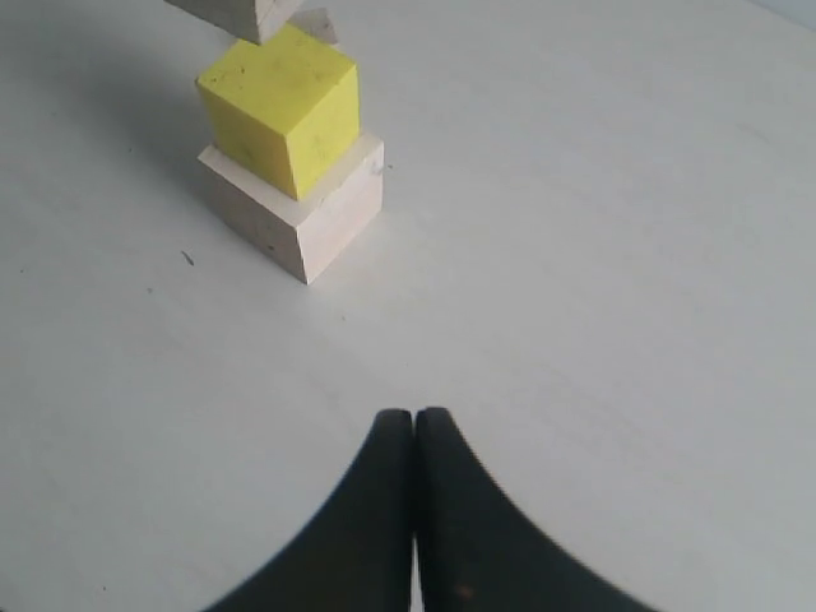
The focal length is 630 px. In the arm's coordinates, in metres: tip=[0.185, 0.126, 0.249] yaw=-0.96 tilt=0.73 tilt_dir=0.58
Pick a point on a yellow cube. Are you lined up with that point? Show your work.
Yellow cube: pixel (282, 96)
Spot straight below the gripper: (385, 504)
Gap right in the picture ≈ -0.059 m
Gap up in the picture ≈ 0.190 m
Picture right, in the arm's axes = (cos(yaw), sin(yaw)) = (cos(-0.96), sin(-0.96)) = (0.574, -0.819)
Picture up, in the arm's axes = (-sin(yaw), cos(yaw)) = (0.819, 0.574)
Move = gap right × picture right + gap up × picture up = -0.059 × (0.574, -0.819) + 0.190 × (0.819, 0.574) = (0.122, 0.157) m
Target = tip + move = (0.185, 0.126) + (0.122, 0.157) = (0.307, 0.283) m
Length of the move = √(0.122² + 0.157²) = 0.199 m
Lined up (within 0.02 m)? 0.199 ≥ 0.02, so no
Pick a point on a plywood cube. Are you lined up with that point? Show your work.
Plywood cube: pixel (307, 232)
Spot straight below the gripper: (385, 504)
Gap right in the picture ≈ -0.051 m
Gap up in the picture ≈ 0.149 m
Picture right, in the arm's axes = (cos(yaw), sin(yaw)) = (cos(-0.96), sin(-0.96)) = (0.574, -0.819)
Picture up, in the arm's axes = (-sin(yaw), cos(yaw)) = (0.819, 0.574)
Move = gap right × picture right + gap up × picture up = -0.051 × (0.574, -0.819) + 0.149 × (0.819, 0.574) = (0.093, 0.127) m
Target = tip + move = (0.185, 0.126) + (0.093, 0.127) = (0.278, 0.253) m
Length of the move = √(0.093² + 0.127²) = 0.157 m
Lined up (within 0.02 m)? 0.157 ≥ 0.02, so no
